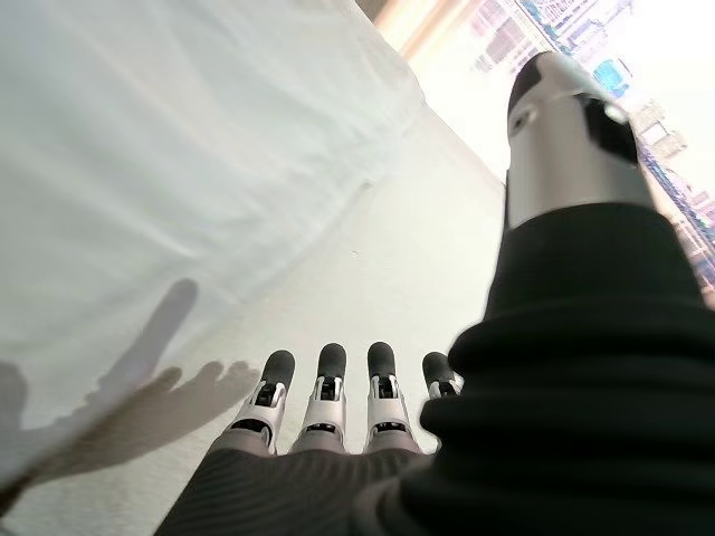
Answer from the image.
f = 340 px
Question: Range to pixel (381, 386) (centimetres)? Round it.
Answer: 13 cm

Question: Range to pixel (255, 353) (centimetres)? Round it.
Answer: 23 cm

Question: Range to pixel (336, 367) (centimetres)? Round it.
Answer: 14 cm

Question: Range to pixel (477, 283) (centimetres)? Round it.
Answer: 42 cm

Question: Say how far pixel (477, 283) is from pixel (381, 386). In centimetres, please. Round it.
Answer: 32 cm

